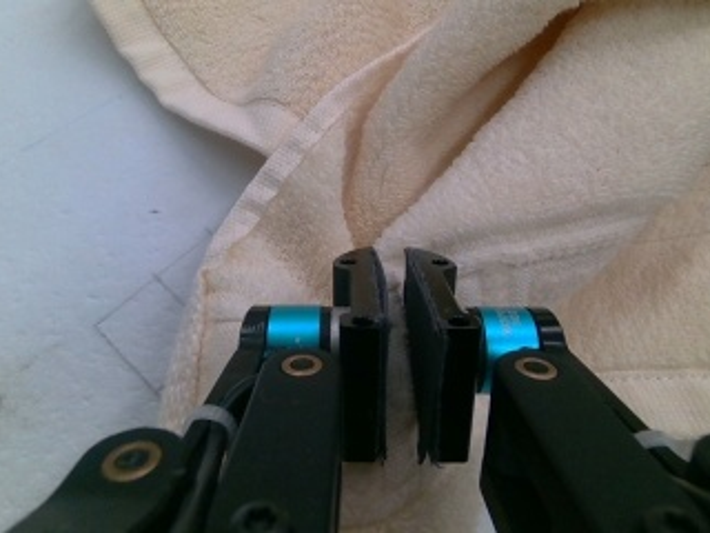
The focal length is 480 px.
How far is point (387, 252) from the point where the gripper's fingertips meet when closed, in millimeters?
14

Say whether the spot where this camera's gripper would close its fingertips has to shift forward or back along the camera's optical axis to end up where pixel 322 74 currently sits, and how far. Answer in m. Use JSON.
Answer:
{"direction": "forward", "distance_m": 0.025}

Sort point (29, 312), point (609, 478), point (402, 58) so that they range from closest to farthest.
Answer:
point (609, 478)
point (29, 312)
point (402, 58)

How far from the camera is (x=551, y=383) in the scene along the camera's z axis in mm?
68

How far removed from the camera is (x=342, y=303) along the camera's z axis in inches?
3.93

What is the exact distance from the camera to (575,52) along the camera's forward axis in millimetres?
119

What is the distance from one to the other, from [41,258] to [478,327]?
11.4 cm

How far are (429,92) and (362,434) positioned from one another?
0.09 metres

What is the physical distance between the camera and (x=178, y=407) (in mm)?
98

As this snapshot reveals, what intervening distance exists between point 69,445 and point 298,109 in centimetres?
10.1

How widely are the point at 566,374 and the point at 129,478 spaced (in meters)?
0.06

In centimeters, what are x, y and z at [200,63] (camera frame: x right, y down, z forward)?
(-5.2, -6.8, 16.0)

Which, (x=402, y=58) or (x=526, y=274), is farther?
(x=402, y=58)

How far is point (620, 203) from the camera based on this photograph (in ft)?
0.36

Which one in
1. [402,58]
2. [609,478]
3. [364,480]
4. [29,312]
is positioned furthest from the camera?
[402,58]

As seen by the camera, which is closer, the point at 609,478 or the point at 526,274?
the point at 609,478

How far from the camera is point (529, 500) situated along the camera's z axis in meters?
0.07

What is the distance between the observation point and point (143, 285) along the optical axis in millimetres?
128

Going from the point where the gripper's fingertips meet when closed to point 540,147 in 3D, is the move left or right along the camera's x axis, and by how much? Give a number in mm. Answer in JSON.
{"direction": "right", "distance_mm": 37}

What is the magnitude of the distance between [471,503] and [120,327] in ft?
0.31

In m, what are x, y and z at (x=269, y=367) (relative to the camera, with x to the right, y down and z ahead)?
(-0.012, 0.015, 0.070)

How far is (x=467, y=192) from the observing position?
11.7cm

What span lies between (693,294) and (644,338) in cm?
2.4

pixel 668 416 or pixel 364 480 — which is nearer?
pixel 364 480

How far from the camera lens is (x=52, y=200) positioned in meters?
0.13

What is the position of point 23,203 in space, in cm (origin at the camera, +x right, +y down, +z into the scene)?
(-9.2, -1.8, 13.1)

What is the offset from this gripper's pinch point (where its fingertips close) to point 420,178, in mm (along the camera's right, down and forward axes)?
(11, -32, 22)
